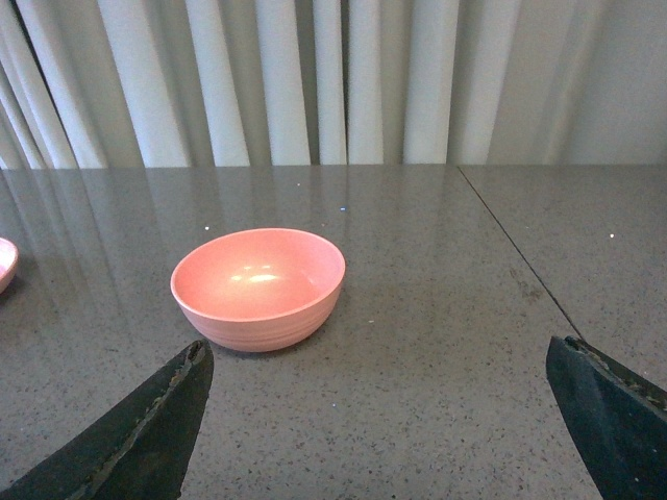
Tell me the distance from the viewpoint to the point at (121, 128). Tell me briefly. Answer: That's 28.0 inches.
From where the camera sits, does the point at (81, 136) lie nearer than the point at (245, 444)? Answer: no
Between the point at (453, 239) and the point at (164, 211), which is further from where the shot was taken? Tell me briefly. Answer: The point at (164, 211) is farther.
